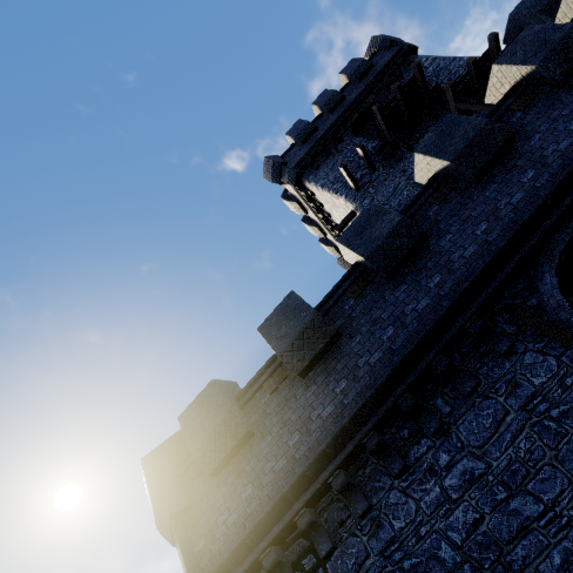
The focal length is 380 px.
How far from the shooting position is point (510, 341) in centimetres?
659

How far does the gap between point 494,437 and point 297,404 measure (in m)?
3.95

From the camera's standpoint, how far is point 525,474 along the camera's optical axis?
18.4 feet

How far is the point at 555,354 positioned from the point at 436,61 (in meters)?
19.9

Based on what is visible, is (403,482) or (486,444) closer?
(486,444)

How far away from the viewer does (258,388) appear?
29.7 ft

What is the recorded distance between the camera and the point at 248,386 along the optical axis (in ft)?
30.9

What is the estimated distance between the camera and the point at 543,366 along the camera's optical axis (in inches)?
245

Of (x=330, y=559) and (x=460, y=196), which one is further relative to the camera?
(x=460, y=196)

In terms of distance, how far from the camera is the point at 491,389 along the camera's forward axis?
6526mm

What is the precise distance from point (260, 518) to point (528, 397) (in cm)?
555

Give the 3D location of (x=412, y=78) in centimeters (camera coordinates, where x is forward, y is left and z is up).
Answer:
(1779, -600, 976)

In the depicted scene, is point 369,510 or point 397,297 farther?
point 397,297

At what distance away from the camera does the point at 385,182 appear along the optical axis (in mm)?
17887

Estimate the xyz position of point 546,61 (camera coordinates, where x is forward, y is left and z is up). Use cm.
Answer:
(853, -602, 517)

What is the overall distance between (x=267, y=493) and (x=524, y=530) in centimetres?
463

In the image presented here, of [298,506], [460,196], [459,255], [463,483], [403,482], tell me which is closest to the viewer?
[463,483]

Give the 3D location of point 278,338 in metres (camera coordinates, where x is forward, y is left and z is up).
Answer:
(8.87, 0.15, -1.26)

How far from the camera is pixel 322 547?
668 centimetres

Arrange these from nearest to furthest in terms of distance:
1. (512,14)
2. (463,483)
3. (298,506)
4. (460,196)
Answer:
(463,483) → (298,506) → (460,196) → (512,14)

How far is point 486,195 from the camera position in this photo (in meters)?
8.16

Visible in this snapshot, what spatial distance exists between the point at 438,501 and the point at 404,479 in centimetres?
68

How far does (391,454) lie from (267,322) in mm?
4216
